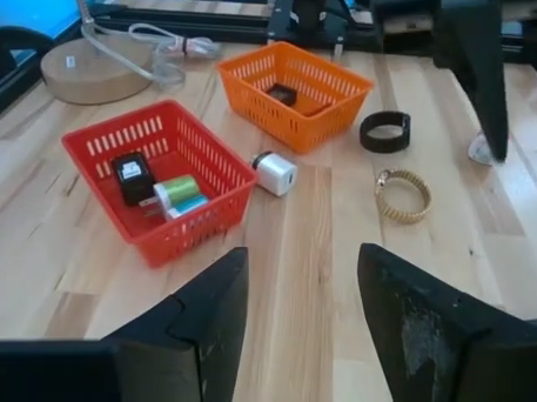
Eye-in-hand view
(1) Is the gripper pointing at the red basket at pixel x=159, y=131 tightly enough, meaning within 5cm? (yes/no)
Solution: No
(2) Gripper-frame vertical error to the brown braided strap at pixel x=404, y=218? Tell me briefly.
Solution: It's 8.4cm down in the gripper's frame.
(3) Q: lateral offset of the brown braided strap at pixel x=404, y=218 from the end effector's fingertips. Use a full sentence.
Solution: The left/right displacement of the brown braided strap at pixel x=404, y=218 relative to the tool tip is 11.0cm to the right.
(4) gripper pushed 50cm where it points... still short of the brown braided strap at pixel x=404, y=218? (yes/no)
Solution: No
